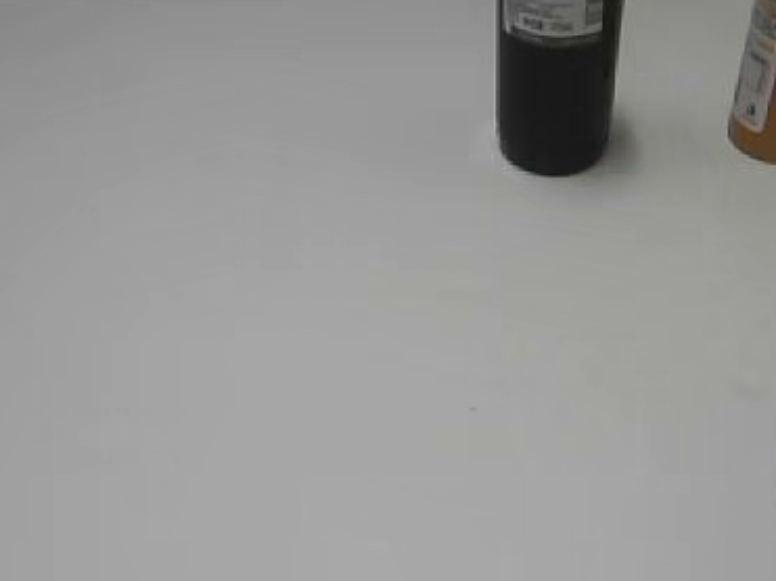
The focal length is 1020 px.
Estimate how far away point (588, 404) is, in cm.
41.7
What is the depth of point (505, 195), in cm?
50.9
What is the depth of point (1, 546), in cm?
37.1
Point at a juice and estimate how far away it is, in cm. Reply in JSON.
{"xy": [561, 55], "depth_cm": 47.0}
